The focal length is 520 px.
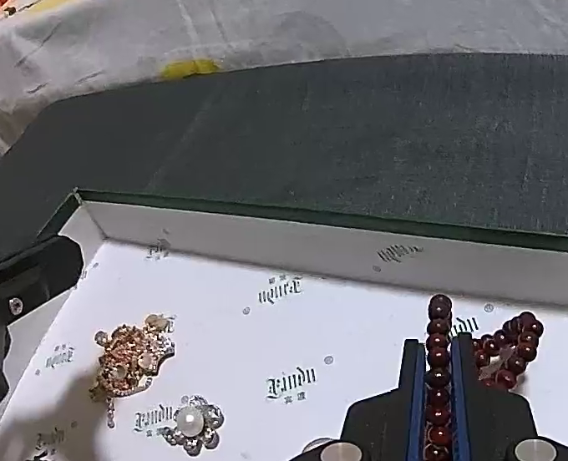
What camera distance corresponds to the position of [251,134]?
1.089 feet

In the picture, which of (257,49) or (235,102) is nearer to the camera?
(235,102)

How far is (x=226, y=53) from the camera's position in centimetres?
42.7

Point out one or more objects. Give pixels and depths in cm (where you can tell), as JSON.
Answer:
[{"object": "dark red bead bracelet", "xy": [438, 453]}, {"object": "gold brooch", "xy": [131, 349], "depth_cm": 21.4}, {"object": "pearl ring", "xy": [194, 424]}]

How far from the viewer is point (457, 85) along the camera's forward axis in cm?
29.2

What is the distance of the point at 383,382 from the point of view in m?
0.163

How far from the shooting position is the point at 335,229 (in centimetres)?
18.0

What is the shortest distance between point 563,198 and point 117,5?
464 millimetres

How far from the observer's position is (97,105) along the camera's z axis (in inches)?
18.83

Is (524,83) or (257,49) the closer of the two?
(524,83)

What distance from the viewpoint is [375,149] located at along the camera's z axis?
0.911 feet

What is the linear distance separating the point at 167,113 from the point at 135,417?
26.6cm

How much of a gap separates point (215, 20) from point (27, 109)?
0.361m

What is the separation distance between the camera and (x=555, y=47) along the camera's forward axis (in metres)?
0.288

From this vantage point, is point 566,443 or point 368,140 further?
point 368,140

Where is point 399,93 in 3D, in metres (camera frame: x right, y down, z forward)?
(0.070, -0.086, 0.306)

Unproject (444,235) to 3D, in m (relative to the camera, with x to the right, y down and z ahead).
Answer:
(0.051, 0.002, 0.159)

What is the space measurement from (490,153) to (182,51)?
1.039 feet
